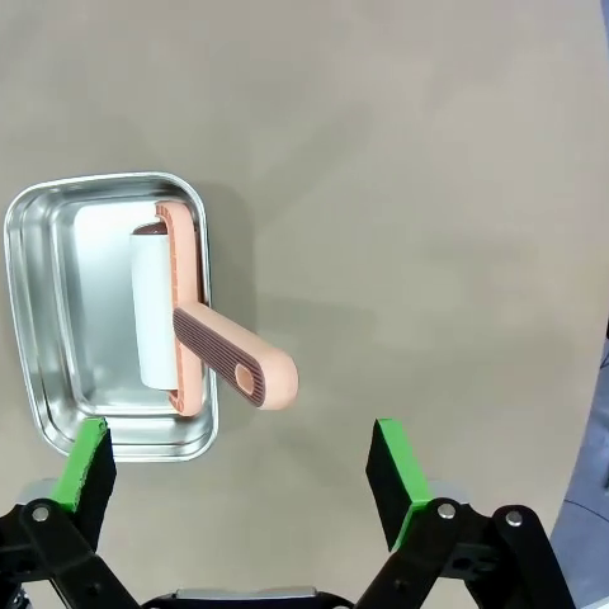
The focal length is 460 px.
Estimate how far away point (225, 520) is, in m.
0.372
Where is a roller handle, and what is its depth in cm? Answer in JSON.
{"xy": [256, 368], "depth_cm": 17.4}
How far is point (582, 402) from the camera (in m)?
0.348
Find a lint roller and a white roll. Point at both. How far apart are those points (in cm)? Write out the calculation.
Lint roller: at (183, 335), depth ≈ 24.9 cm
White roll: at (150, 248), depth ≈ 26.8 cm
Difference in the image plane ≈ 5.6 cm
Depth difference = 26.8 − 24.9 = 1.9 cm
Total distance = √(difference in the image plane² + depth difference²) = √(5.6² + 1.9²) = 5.9 cm
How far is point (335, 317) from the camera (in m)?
0.326
